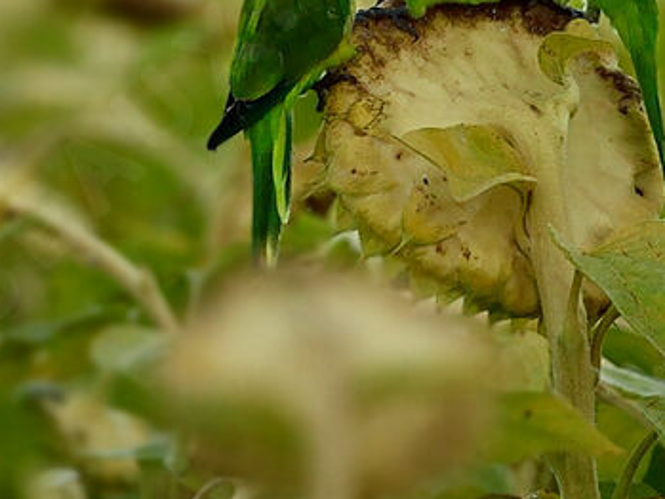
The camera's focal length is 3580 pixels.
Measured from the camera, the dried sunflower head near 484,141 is 2.4 m away.
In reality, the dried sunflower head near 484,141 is 0.2 m wide.
